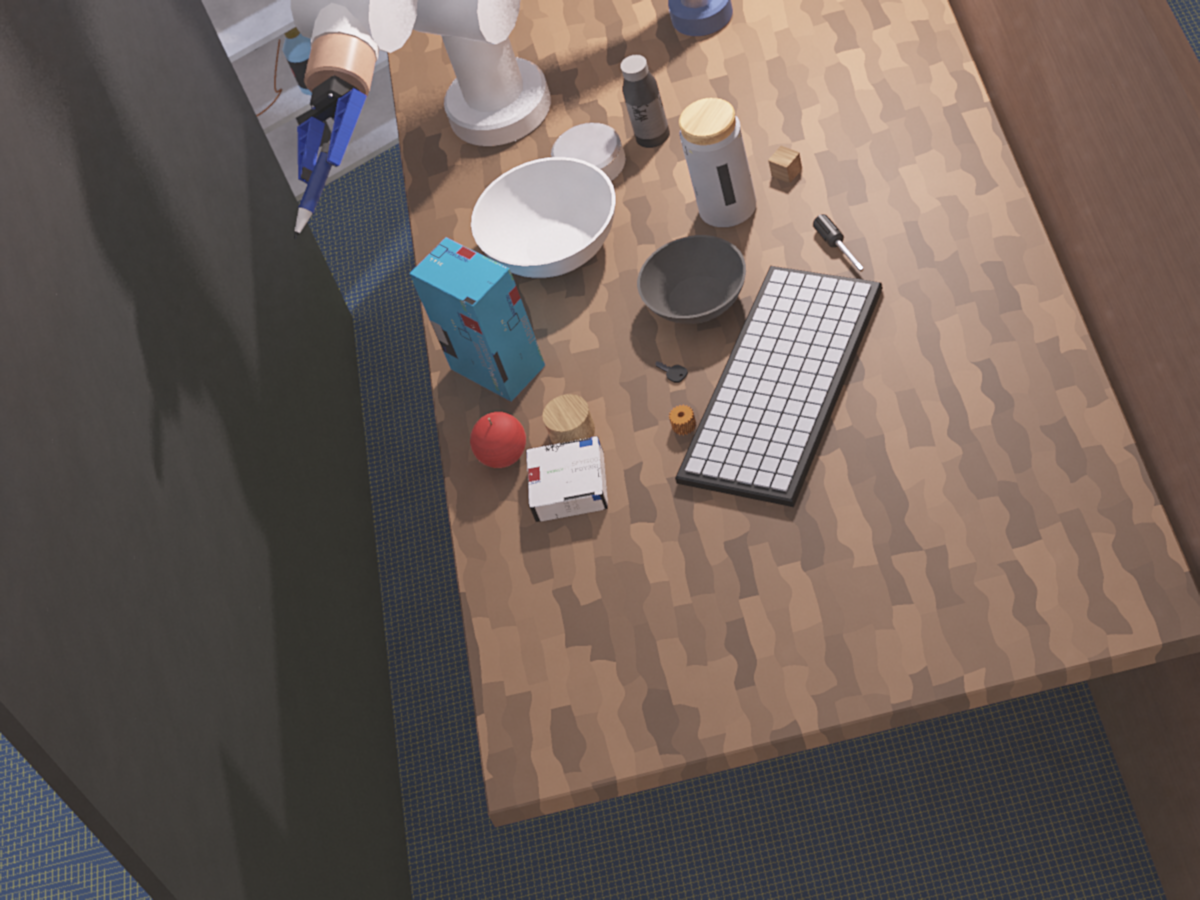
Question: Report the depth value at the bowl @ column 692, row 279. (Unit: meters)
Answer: The z-distance from the camera to the bowl @ column 692, row 279 is 2.24 m.

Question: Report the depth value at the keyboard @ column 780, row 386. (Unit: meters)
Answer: The z-distance from the camera to the keyboard @ column 780, row 386 is 2.11 m.

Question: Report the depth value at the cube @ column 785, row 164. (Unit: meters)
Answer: The z-distance from the camera to the cube @ column 785, row 164 is 2.29 m.

